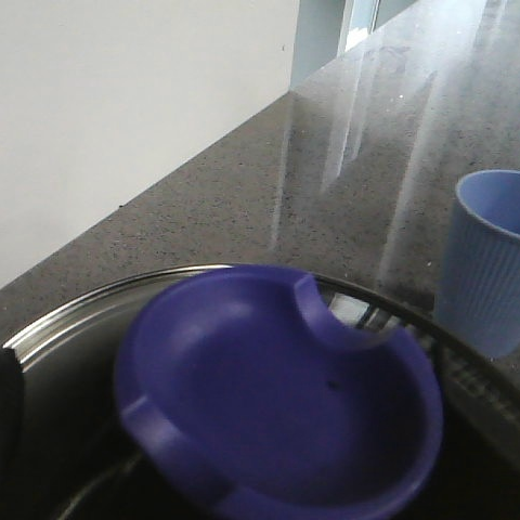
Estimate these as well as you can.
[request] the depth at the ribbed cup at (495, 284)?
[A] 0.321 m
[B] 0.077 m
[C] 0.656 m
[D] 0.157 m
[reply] [A] 0.321 m
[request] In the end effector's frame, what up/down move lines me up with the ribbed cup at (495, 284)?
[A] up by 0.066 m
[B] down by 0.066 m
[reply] [B] down by 0.066 m
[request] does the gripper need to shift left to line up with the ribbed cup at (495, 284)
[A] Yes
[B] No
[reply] [B] No
